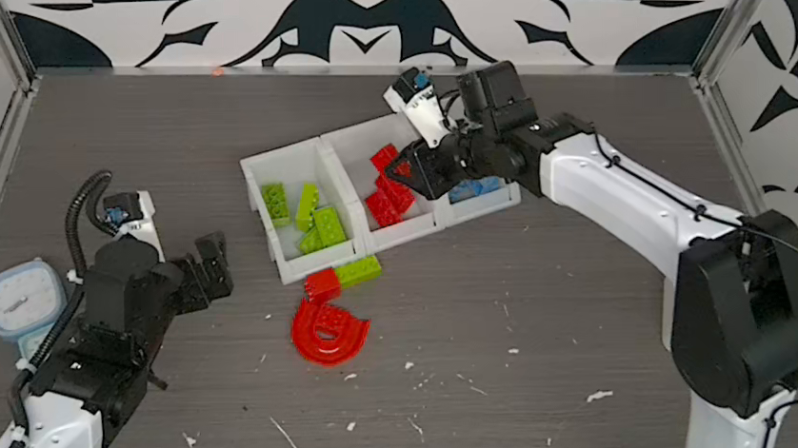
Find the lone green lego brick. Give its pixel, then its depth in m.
(274, 193), 1.044 m
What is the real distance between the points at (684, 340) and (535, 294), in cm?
43.1
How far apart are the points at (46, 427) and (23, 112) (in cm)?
79.3
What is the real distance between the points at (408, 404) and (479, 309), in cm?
16.6
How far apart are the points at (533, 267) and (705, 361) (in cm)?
47.3
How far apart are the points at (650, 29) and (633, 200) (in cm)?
74.4
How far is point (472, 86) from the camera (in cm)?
77.3
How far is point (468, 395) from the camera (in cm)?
89.5
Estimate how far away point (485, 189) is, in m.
1.025
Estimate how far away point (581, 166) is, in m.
0.646
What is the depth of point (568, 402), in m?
0.878
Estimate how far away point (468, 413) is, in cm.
87.9
